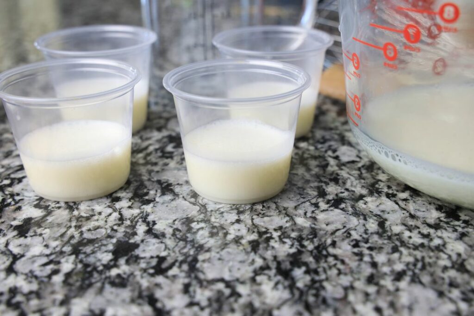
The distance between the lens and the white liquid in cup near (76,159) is 36.2cm.
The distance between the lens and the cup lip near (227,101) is 33.5cm.
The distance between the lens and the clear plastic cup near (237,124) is 38.6cm.
